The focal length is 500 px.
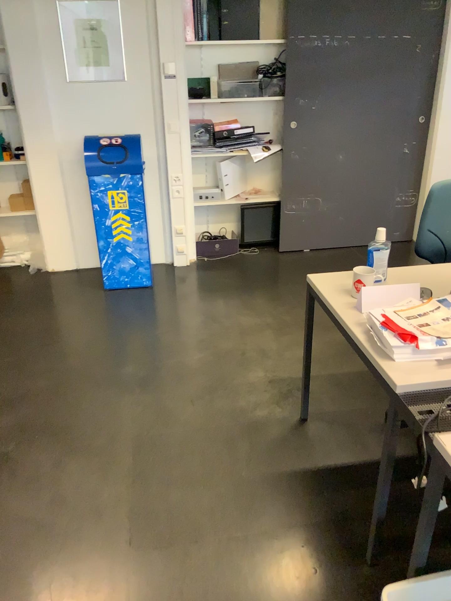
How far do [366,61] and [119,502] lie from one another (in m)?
3.55

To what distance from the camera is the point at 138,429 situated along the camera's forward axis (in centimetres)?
232

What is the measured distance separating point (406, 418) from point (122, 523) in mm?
1122

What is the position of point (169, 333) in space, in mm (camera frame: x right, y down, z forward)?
(-348, 248, 3139)

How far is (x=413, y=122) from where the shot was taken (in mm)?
4113

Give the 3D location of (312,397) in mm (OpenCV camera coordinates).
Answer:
(439, 514, 2500)

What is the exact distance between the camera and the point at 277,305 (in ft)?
11.3

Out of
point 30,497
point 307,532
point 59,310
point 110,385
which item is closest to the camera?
point 307,532

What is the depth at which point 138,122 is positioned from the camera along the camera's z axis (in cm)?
375

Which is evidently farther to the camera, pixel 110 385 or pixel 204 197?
pixel 204 197

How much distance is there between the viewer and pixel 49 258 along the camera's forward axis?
4059 mm

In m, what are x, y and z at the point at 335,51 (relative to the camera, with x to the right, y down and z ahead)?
(0.84, -1.83, 3.77)

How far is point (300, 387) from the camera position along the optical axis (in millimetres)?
2264

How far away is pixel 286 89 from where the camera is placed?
3.83 m

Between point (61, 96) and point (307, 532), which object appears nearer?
point (307, 532)

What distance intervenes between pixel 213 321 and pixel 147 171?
1376 millimetres

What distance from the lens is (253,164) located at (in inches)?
171

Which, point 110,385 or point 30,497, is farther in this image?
point 110,385

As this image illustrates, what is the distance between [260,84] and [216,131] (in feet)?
1.66

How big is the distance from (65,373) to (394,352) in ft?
6.18

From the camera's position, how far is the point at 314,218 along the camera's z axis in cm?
430

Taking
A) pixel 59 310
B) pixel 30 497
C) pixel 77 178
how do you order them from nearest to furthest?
pixel 30 497 < pixel 59 310 < pixel 77 178

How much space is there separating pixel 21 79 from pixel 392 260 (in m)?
2.90
